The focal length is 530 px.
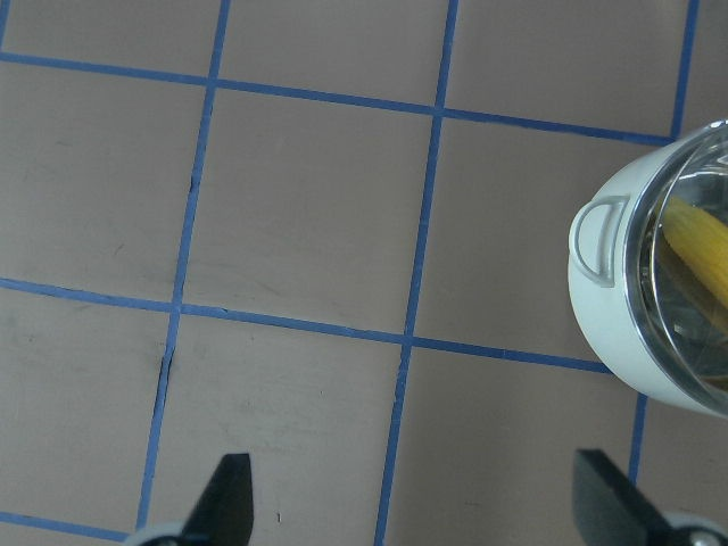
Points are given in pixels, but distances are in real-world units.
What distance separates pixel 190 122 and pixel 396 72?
221mm

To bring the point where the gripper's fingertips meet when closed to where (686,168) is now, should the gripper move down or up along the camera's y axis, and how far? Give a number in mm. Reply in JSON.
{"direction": "up", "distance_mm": 140}

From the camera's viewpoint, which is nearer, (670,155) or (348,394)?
(670,155)

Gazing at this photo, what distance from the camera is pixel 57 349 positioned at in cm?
54.2

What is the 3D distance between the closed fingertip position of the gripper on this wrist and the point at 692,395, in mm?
333

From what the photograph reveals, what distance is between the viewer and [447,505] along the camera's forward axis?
52.3cm

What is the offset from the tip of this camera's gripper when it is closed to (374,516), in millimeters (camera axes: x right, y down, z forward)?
(-6, 186, 364)

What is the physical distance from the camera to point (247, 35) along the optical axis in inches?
21.81

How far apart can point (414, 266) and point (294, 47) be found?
26.3 cm

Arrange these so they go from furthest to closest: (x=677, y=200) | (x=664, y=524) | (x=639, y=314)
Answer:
(x=677, y=200) → (x=639, y=314) → (x=664, y=524)

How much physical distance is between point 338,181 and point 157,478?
354mm

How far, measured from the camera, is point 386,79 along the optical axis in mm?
548

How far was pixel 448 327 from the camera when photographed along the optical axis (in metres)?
0.53

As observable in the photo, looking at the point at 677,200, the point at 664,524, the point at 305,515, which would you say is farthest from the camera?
the point at 305,515

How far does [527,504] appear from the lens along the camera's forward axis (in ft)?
1.71

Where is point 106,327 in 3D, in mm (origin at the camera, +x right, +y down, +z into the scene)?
(-271, 57, 542)

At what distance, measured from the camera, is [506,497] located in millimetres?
522

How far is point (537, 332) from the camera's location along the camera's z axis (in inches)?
20.87

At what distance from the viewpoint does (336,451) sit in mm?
529

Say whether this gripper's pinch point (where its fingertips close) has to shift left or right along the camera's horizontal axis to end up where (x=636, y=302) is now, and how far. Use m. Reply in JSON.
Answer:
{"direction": "right", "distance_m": 0.191}

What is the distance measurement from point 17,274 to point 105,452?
0.21 meters

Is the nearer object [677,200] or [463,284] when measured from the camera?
[677,200]

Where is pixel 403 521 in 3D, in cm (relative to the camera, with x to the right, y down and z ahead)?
(3.4, 24.9, 52.4)

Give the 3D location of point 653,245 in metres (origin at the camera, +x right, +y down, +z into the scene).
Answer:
(0.226, -0.021, 0.417)

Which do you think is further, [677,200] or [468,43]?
[468,43]

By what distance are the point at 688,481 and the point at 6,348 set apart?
705 mm

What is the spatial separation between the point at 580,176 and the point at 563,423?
250 mm
